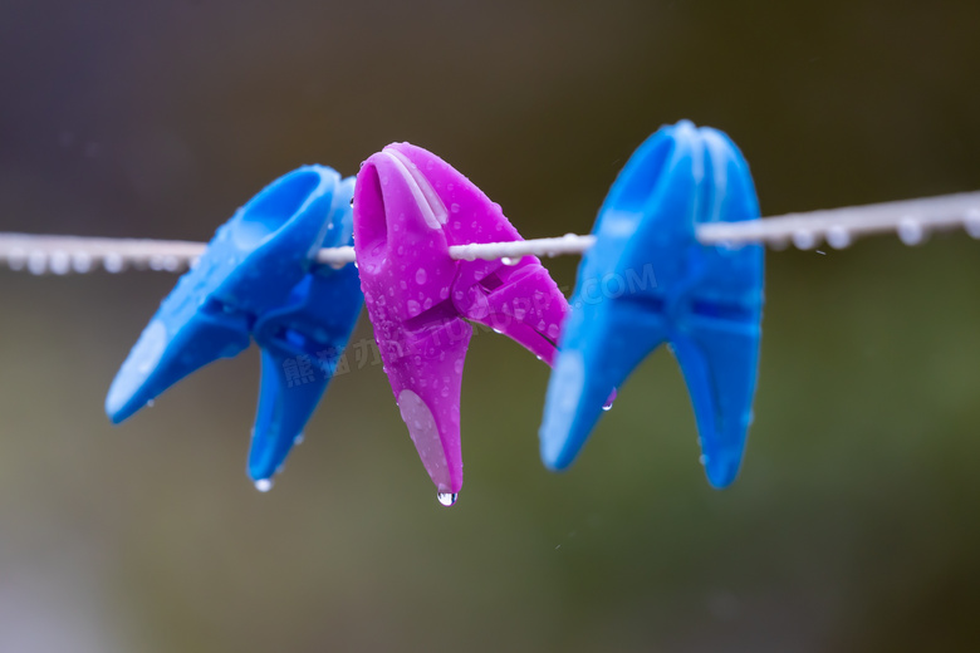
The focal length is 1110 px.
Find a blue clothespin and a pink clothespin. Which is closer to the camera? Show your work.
Blue clothespin: pixel (666, 296), depth ~ 20.3 cm
Pink clothespin: pixel (440, 291), depth ~ 24.0 cm
Comparison: 20.3 < 24.0
Answer: blue clothespin
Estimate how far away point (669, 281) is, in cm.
20.1
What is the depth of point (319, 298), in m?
0.264
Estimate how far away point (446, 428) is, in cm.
24.9
